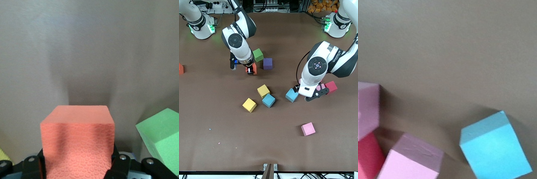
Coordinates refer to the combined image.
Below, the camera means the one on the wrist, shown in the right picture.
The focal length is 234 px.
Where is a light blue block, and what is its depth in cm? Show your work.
Pixel: (495, 149)
Edge pixels: (469, 163), (518, 140)
Apparent span = √((518 − 469)² + (163 − 140)²) = 54 px
Real span ≈ 5.9 cm
Depth = focal length × real span ÷ apparent span = 234 × 5.9 ÷ 54 = 25.6 cm
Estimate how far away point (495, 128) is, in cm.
24.9
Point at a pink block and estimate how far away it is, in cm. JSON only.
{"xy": [408, 171], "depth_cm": 26.8}
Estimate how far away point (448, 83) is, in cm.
30.1
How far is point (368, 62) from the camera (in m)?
0.307
